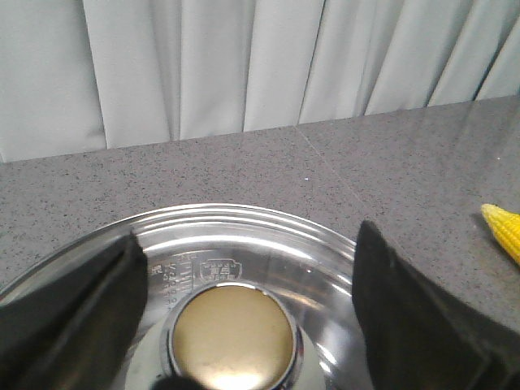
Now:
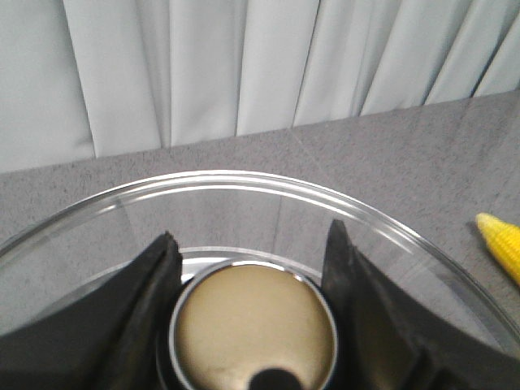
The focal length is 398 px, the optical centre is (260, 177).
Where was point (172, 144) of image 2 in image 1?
[181, 137]
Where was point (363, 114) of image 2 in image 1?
[367, 113]
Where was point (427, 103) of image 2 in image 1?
[430, 104]
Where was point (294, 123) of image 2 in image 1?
[300, 121]
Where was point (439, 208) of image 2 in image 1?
[444, 200]
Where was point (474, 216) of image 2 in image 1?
[478, 207]
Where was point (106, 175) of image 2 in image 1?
[116, 165]
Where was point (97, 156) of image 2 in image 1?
[109, 146]
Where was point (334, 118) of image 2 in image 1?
[339, 116]
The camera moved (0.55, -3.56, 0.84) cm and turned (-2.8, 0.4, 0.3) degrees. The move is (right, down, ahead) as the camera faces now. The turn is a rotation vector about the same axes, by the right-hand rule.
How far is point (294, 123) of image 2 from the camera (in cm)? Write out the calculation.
Same point in image 1: (300, 121)
Lens distortion: small
Corrected for the turn = (300, 121) rotated by (2.8, -0.4, -0.3) degrees = (297, 101)
Parallax in y = 101 - 123 = -22 px
Pixels from centre = 101 - 177 = -76 px
Depth = (focal length * move down - pixels from centre * move ahead) / parallax = (398 * (-3.56) - (-76) * 0.84) / (-22) = (-1416.88 - (-63.84)) / (-22) = -1353.04 / (-22) = 61.5 cm
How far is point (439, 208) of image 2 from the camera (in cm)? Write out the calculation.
Same point in image 1: (444, 200)
Lens distortion: small
Corrected for the turn = (444, 200) rotated by (2.8, -0.4, -0.3) degrees = (440, 180)
Parallax in y = 180 - 208 = -28 px
Pixels from centre = 180 - 177 = 3 px
Depth = (focal length * move down - pixels from centre * move ahead) / parallax = (398 * (-3.56) - 3 * 0.84) / (-28) = (-1416.88 - 2.52) / (-28) = -1419.4 / (-28) = 50.7 cm
